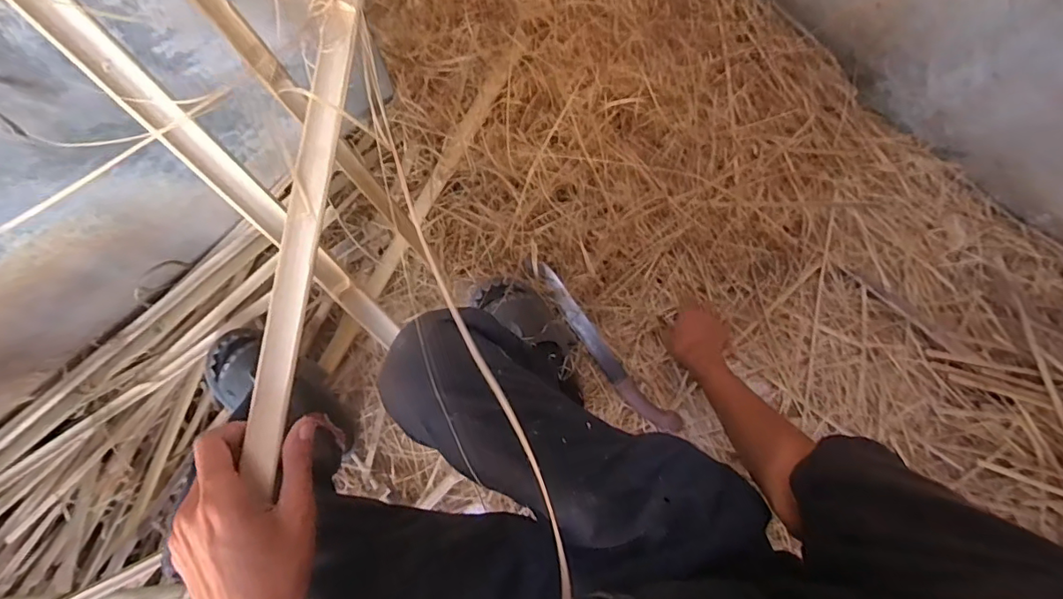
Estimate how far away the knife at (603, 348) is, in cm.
95.7
